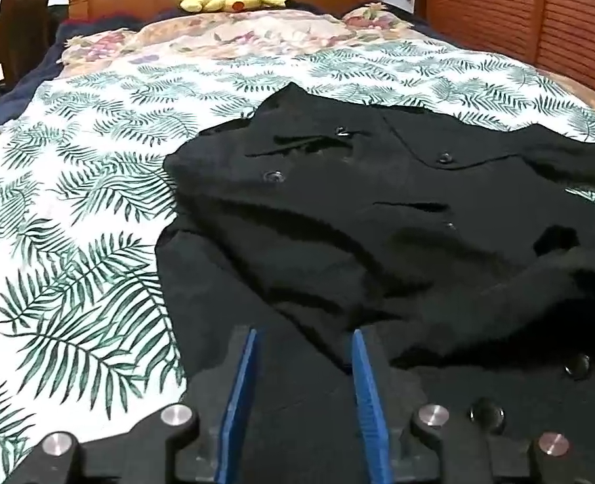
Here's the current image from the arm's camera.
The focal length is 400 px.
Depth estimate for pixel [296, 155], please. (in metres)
I'd say 0.477m.
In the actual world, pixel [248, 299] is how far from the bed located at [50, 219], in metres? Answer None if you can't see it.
Around 0.266m, point to point.
